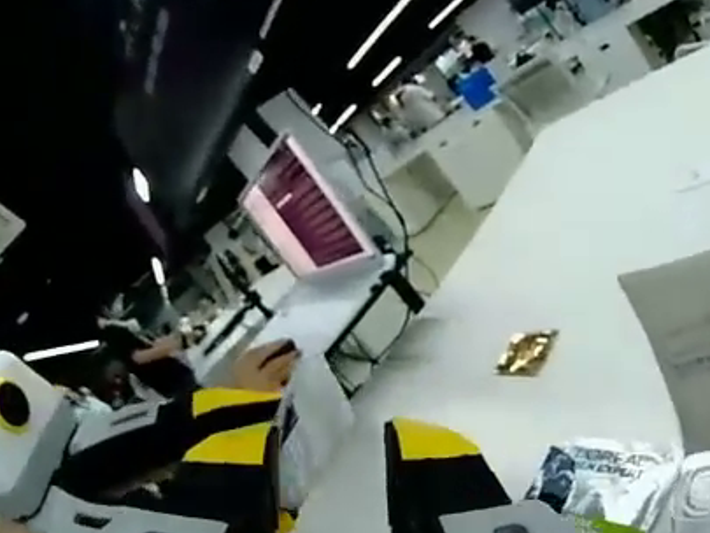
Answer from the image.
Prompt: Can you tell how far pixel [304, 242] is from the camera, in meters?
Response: 0.700

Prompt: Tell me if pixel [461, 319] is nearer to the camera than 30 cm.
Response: No

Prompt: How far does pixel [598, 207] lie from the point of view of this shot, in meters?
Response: 0.480

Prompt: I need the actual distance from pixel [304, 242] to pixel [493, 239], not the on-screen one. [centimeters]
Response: 36.7

